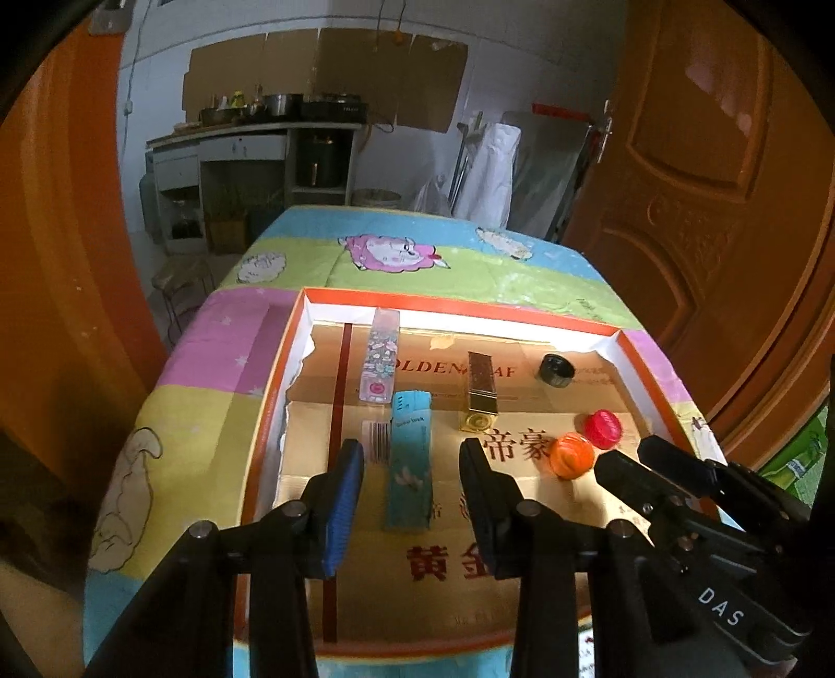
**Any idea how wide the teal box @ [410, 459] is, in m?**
0.022

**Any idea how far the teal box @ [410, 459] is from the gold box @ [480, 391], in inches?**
2.4

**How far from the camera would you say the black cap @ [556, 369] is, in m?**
0.240

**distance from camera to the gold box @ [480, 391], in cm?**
19.2

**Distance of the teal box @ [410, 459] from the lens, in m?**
0.161

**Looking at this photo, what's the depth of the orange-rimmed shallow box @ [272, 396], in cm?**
16.3

